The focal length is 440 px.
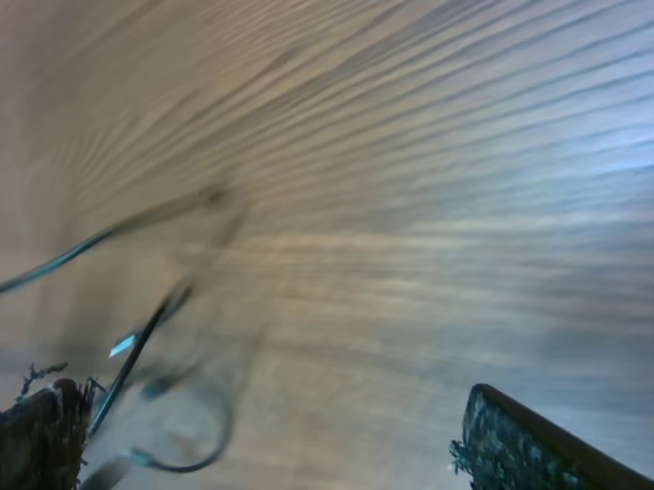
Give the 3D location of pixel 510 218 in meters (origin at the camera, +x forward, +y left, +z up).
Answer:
(0.220, -0.086, 0.013)

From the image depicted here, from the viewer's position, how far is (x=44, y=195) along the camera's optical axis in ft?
1.68

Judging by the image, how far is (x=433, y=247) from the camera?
242 millimetres

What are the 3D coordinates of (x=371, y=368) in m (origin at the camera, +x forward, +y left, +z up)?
(0.270, -0.026, -0.074)

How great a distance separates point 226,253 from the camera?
1.094 feet

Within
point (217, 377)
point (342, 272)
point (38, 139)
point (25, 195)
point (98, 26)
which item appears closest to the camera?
point (342, 272)

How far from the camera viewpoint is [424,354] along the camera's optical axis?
0.25 metres

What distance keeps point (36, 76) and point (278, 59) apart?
39.1 cm

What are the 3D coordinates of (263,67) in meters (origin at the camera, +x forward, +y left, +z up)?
(0.296, 0.043, 0.120)

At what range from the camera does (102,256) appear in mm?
441

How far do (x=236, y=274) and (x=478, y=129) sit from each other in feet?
0.63

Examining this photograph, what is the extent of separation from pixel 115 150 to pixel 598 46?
38.4cm

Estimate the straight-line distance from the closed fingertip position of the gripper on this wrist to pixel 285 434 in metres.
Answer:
0.24

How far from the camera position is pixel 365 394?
27.5 centimetres

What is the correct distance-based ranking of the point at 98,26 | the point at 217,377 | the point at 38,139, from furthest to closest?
the point at 38,139
the point at 98,26
the point at 217,377

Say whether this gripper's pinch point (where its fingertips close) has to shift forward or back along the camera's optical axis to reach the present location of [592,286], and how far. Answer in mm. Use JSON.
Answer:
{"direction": "forward", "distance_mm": 109}

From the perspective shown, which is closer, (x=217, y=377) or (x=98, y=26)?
(x=217, y=377)

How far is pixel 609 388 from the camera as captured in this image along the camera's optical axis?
20.4 cm

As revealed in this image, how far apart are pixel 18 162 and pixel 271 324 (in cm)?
47.6

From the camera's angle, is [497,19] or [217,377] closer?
[497,19]

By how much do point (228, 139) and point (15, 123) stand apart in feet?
1.36

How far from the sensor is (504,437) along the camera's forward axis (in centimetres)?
8.1

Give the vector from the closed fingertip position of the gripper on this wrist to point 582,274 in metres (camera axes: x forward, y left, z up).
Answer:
(0.111, -0.121, 0.022)

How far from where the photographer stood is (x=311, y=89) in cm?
27.6

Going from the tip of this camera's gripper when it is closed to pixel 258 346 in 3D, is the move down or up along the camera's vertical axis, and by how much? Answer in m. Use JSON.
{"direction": "down", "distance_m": 0.040}

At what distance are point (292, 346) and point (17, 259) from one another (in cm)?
50.0

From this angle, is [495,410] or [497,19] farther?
[497,19]
